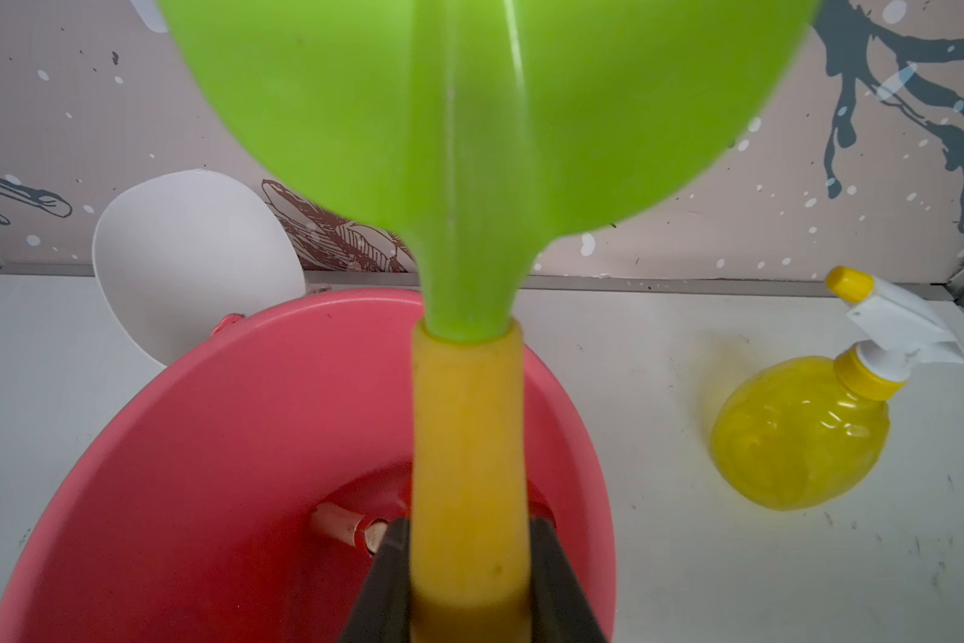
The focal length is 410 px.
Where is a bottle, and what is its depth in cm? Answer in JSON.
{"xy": [801, 426], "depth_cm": 26.8}
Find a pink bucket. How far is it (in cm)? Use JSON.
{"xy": [178, 571], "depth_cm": 19.0}
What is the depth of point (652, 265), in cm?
50.6
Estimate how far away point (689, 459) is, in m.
0.35
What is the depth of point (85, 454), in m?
0.16
